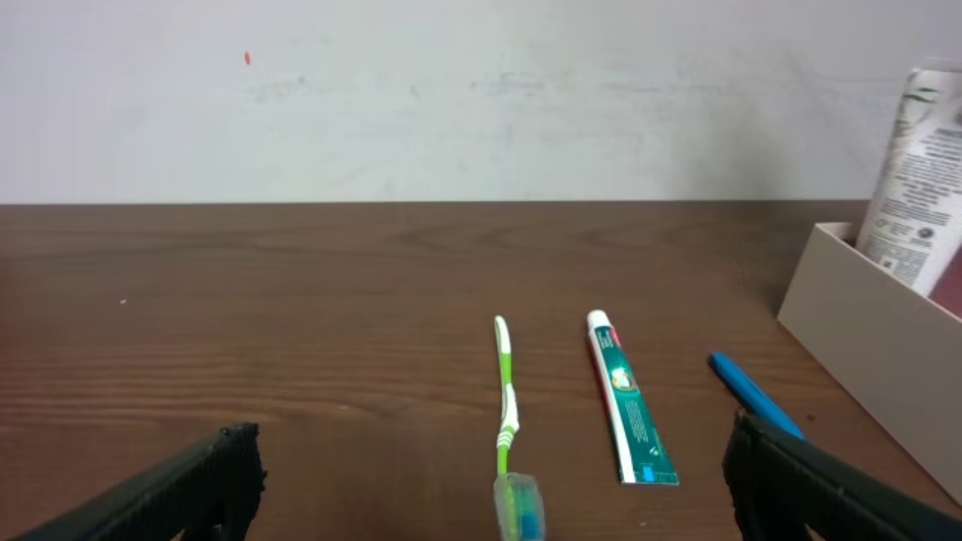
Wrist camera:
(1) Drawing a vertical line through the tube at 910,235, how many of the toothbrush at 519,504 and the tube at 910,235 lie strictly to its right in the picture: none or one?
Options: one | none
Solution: none
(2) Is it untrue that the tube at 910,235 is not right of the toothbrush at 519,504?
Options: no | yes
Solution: yes
